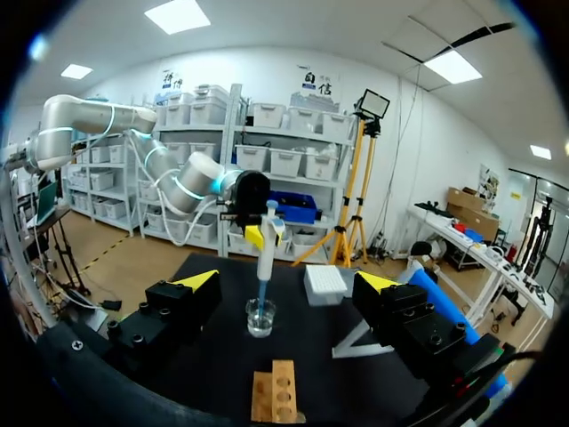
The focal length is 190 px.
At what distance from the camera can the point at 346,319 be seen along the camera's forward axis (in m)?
0.44

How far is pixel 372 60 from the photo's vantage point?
1693mm

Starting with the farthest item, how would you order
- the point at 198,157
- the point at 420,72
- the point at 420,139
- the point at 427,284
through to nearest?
1. the point at 420,139
2. the point at 420,72
3. the point at 198,157
4. the point at 427,284

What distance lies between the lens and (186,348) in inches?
11.00

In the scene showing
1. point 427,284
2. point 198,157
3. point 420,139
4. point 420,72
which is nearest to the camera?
point 427,284

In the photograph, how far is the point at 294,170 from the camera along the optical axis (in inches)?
64.45

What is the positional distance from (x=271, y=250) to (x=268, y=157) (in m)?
1.53

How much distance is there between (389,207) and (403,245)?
0.70 metres

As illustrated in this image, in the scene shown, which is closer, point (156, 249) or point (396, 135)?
point (156, 249)

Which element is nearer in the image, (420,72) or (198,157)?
(198,157)

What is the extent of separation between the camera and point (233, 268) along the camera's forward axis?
622mm

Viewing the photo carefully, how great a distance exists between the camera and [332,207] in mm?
2218

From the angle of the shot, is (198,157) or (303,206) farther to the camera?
(303,206)

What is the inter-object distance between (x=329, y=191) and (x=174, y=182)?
2.03 m

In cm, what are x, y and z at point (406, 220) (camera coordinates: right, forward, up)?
(161.5, 219.2, -17.1)

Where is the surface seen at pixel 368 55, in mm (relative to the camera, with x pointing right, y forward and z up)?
(998, 1596, 1888)

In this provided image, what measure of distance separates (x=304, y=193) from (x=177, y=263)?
1675 mm

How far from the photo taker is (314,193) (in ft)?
7.54

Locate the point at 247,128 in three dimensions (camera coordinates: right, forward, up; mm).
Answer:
(-368, 1570, 716)

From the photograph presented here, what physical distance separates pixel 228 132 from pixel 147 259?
1.57 m

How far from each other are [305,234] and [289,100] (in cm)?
161.0

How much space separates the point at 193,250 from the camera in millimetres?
1923

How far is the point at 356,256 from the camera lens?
7.448 ft
